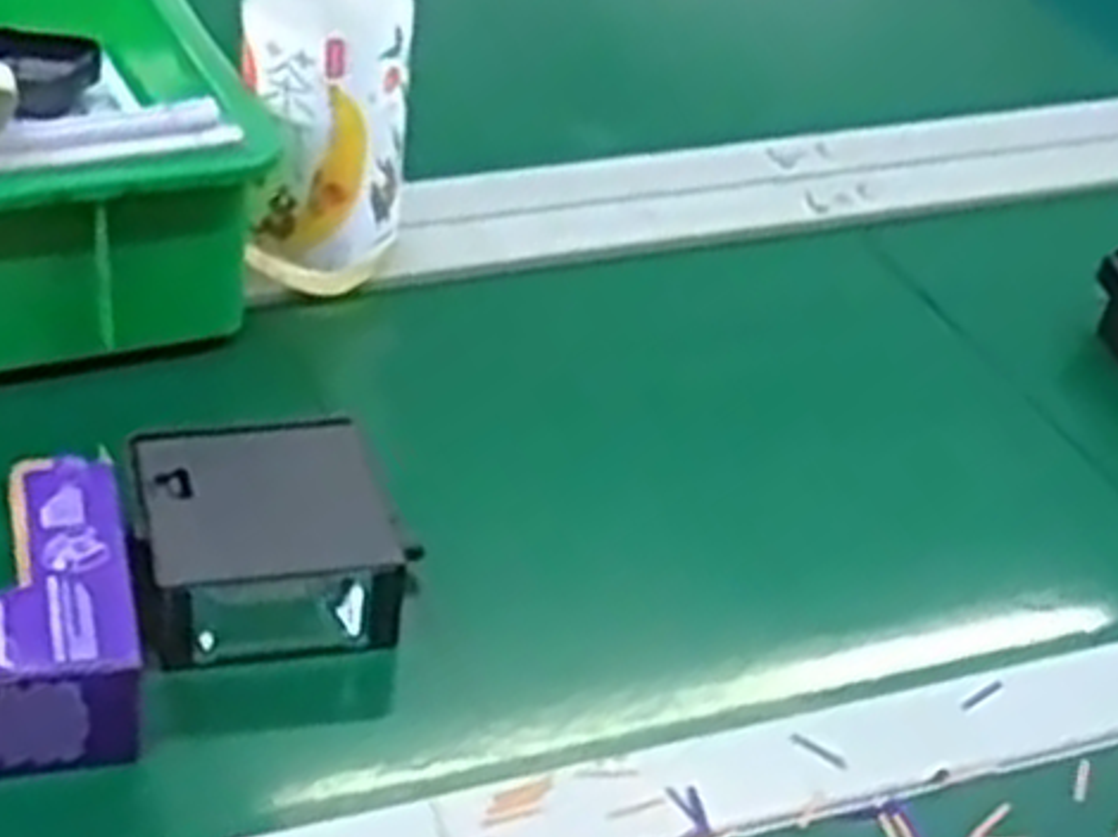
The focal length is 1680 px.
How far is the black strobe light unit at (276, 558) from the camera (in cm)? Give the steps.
Edge pixels: (135, 553), (422, 553)
Physical size ≈ 10.5 cm
Size in pixels = 422 - 135 = 287 px
Distance from the camera = focal length × physical size / size in pixels = 1680 × 10.5 / 287 = 61.5 cm
